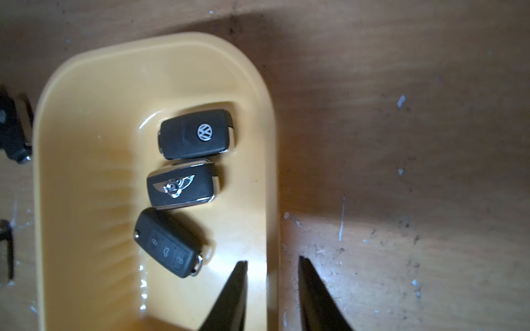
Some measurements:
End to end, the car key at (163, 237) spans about 0.064 metres.
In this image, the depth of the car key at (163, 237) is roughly 0.146 metres.
